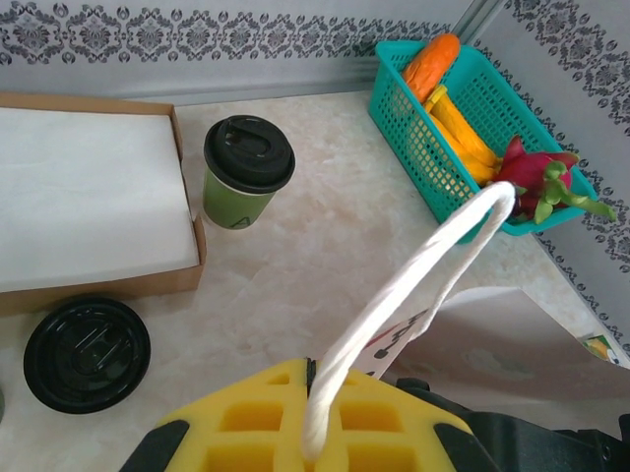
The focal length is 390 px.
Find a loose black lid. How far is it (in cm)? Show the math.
Position in the image: (87, 352)
Opposite edges: (87, 298), (87, 413)
Size in the image = 413 - 298 = 115 px
Actual size ≈ 8.9 cm
Distance = focal length * actual size / size in the image = 390 * 8.9 / 115 = 30.2 cm
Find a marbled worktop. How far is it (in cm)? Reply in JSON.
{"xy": [315, 247], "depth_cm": 48.3}
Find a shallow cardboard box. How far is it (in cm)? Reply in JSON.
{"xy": [99, 289], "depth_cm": 32.7}
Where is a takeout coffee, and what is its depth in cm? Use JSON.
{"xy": [248, 170], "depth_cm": 34.7}
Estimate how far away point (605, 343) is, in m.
0.563
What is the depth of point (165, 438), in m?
0.059
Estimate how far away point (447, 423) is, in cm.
6.4
